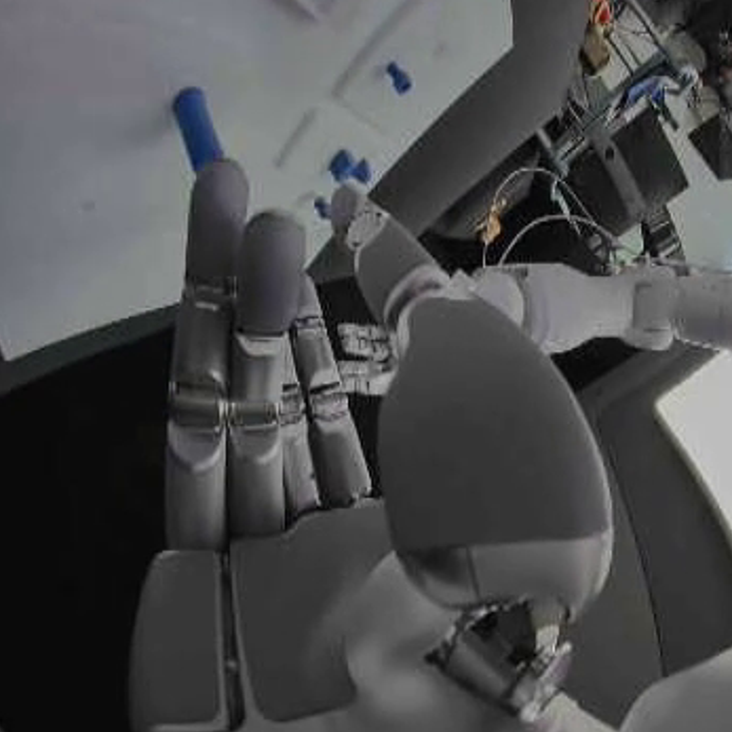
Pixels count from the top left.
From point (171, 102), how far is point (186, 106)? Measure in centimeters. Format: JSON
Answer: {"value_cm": 1.8}
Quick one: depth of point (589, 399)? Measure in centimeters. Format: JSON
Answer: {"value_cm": 197.1}
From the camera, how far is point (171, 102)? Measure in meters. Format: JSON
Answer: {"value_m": 0.099}
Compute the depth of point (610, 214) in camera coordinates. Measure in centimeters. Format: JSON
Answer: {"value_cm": 84.9}
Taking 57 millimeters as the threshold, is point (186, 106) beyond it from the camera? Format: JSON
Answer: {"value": true}
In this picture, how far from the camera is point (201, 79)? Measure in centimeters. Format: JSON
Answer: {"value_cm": 10.1}
